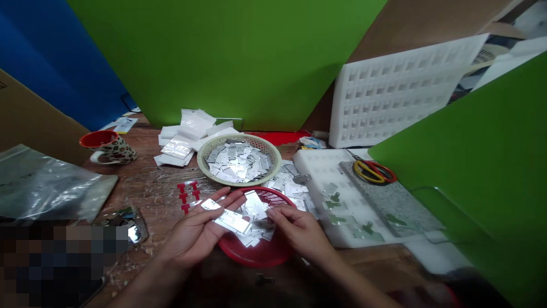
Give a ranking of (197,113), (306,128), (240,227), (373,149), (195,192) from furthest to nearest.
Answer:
(306,128) → (373,149) → (197,113) → (195,192) → (240,227)

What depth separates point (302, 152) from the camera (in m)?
0.509

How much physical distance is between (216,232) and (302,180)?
0.302m

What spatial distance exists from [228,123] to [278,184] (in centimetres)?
34.0

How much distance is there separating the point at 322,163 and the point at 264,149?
19.1 cm

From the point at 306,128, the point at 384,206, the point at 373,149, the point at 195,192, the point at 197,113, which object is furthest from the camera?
the point at 306,128

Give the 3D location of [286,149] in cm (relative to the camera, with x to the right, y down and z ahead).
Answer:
(5.0, -2.3, 59.1)

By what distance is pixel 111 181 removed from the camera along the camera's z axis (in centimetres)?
30.6

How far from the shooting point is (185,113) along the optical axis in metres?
0.431

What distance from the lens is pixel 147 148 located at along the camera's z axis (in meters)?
0.420

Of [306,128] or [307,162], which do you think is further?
[306,128]

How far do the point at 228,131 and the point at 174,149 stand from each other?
0.664ft

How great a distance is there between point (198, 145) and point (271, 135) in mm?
311

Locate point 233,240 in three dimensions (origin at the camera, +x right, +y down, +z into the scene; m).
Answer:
(-0.089, 0.257, 0.305)

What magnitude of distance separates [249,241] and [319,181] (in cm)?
26.7

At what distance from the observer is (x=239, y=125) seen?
56.4 centimetres

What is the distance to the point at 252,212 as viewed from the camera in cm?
35.6

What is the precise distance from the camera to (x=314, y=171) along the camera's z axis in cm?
45.9

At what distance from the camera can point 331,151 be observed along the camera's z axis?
1.797 ft

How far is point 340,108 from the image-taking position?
1.637ft

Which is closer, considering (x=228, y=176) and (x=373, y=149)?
(x=228, y=176)

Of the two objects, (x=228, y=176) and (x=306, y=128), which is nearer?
(x=228, y=176)

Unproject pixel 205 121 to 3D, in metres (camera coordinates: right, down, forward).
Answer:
(-0.235, -0.149, 0.462)
